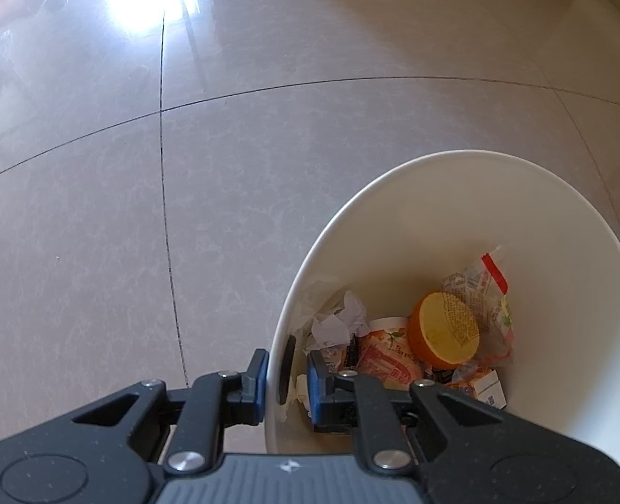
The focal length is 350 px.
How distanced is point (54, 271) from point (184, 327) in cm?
20.0

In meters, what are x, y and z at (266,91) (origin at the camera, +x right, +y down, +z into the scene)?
(-0.060, -0.237, 0.485)

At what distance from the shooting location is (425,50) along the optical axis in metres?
0.558

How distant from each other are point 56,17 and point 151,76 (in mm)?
475

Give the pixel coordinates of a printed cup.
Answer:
(387, 354)

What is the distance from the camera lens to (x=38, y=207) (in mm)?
398

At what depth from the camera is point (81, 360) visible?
343mm

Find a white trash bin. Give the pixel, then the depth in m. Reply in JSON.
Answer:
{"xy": [481, 171], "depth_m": 0.163}

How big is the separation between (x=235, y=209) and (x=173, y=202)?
80 millimetres

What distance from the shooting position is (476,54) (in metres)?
0.578

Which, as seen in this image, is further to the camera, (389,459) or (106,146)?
(106,146)

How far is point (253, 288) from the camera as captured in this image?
392 mm

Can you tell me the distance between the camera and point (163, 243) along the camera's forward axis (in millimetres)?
399

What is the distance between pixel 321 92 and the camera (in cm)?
49.3

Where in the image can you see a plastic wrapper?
(486, 288)

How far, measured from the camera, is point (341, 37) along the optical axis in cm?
54.5

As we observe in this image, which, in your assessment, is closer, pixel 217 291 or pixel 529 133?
pixel 217 291

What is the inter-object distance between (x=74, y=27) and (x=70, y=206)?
1.630 feet

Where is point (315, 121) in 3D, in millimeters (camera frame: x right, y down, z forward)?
(9, -181, 473)

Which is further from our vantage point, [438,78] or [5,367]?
[438,78]
